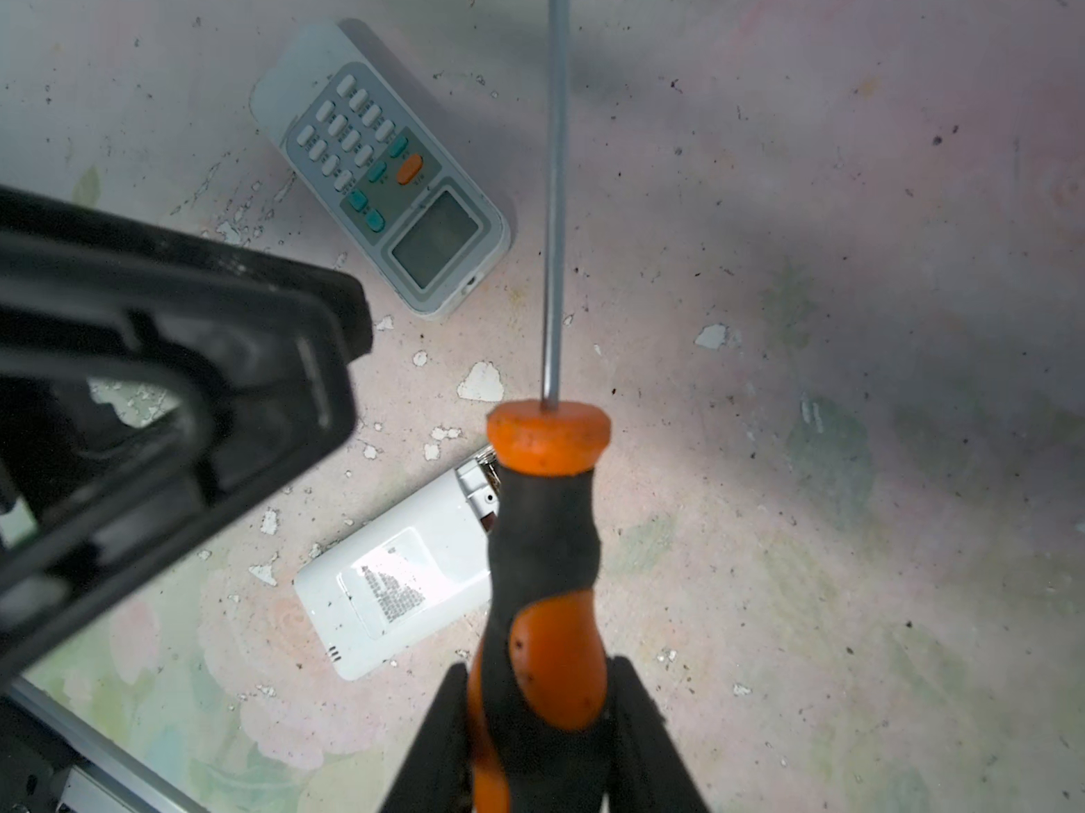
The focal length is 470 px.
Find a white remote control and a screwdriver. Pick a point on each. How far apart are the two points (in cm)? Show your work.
White remote control: pixel (362, 151), depth: about 20.5 cm
Screwdriver: pixel (538, 684), depth: about 6.8 cm
Offset in the image plane: about 16.2 cm
Depth offset = 20.5 - 6.8 = 13.7 cm
Straight-line distance = sqrt(offset in the image plane^2 + depth offset^2) = sqrt(16.2^2 + 13.7^2) = 21.2 cm
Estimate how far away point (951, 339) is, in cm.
18.1
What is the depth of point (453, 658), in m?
0.22
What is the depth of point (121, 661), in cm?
25.2
